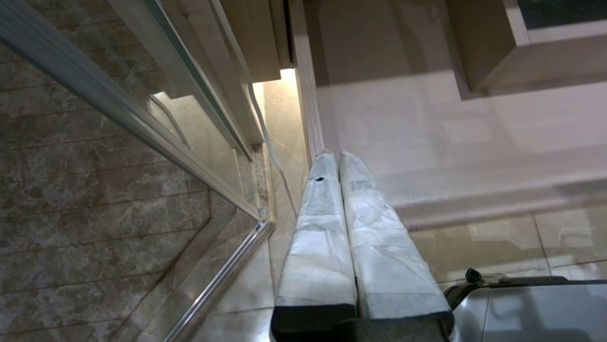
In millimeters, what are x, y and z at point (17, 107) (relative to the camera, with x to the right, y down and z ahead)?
(-660, -145, 763)

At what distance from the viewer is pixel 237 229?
0.663m

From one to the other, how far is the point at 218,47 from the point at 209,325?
522mm

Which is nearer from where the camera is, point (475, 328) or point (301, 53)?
point (301, 53)

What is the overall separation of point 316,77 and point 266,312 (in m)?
0.457

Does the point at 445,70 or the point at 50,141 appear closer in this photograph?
the point at 445,70

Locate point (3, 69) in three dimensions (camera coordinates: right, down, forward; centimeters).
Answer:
(-71.3, -24.2, 79.2)

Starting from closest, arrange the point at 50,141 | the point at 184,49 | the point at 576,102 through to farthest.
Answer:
the point at 184,49 < the point at 576,102 < the point at 50,141

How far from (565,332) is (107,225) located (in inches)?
31.52

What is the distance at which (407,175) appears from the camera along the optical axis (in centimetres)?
47.6

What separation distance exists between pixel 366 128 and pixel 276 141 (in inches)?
12.69

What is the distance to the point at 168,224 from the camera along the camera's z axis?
0.680 metres

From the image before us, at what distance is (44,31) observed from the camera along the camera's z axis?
13.8cm

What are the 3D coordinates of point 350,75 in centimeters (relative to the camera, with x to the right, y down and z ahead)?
(7.1, -14.6, 51.2)

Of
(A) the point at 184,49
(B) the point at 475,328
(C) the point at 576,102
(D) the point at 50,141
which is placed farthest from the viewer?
(D) the point at 50,141

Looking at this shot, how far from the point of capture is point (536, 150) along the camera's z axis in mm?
484

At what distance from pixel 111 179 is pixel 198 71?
1.497ft

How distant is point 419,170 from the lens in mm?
479

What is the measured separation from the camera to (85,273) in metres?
0.647

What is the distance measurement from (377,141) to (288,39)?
0.646ft

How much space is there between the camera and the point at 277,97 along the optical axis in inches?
31.47

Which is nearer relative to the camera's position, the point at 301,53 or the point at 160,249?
the point at 301,53

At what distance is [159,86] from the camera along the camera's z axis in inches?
10.65
